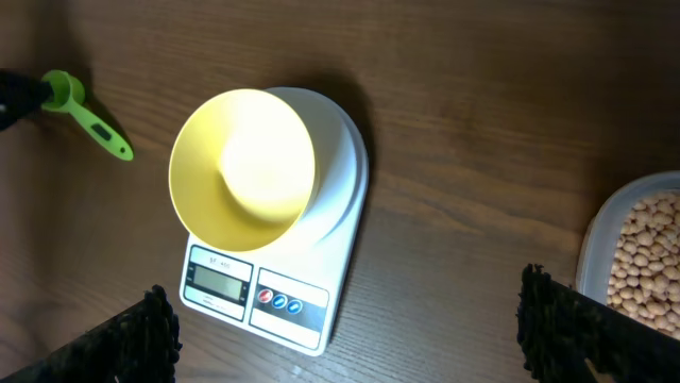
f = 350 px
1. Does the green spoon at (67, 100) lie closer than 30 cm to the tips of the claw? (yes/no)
No
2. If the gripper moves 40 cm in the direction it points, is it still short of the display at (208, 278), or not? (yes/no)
No
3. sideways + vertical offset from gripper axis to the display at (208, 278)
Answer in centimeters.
12.0 cm to the left and 13.6 cm down
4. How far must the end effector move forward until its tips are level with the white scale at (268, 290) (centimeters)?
Approx. 16.6 cm
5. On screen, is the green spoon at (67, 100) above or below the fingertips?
Above
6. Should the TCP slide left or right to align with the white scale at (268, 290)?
Left
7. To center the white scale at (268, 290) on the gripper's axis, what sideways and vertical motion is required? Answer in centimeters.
6.1 cm to the left and 13.5 cm down
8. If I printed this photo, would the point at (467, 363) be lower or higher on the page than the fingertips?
Lower
